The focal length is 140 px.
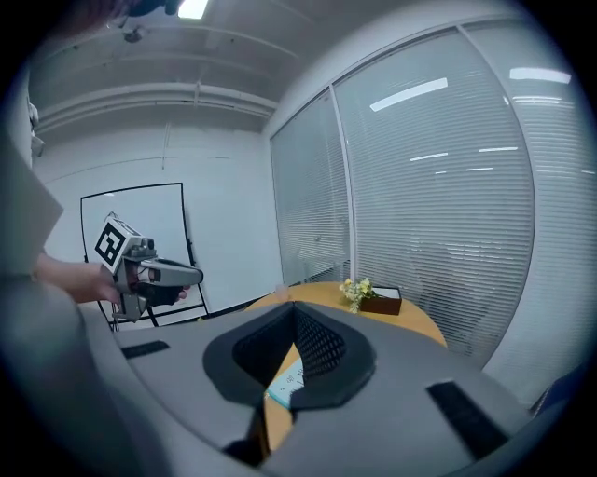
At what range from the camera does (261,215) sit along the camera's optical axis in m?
2.026

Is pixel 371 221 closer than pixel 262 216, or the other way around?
pixel 371 221

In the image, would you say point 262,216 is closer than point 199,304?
No

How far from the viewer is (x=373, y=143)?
30.97 inches

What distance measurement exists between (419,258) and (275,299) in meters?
0.939

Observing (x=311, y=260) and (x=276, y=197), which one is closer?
(x=311, y=260)

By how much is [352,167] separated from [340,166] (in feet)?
0.368

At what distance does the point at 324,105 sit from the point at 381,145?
0.740m

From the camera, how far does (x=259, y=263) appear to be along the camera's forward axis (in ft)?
6.625

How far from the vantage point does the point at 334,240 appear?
120.9cm

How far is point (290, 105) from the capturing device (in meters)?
1.372

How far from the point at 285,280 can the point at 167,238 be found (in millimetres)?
1599

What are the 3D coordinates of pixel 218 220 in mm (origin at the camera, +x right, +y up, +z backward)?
(-1028, 203, -1719)

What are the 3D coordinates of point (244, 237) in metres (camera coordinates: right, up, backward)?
(-0.726, -0.019, -1.904)

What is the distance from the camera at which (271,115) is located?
5.606 feet

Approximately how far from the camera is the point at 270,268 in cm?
210.4

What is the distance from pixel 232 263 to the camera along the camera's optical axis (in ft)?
5.974
